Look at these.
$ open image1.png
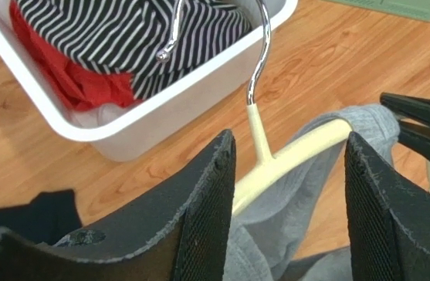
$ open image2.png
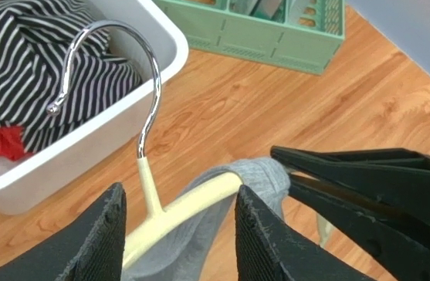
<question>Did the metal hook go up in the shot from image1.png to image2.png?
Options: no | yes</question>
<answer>no</answer>
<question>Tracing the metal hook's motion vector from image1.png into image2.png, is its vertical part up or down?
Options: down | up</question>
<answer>down</answer>
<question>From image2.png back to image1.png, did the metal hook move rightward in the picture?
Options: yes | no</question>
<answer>yes</answer>
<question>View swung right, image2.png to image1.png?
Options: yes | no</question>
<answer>no</answer>
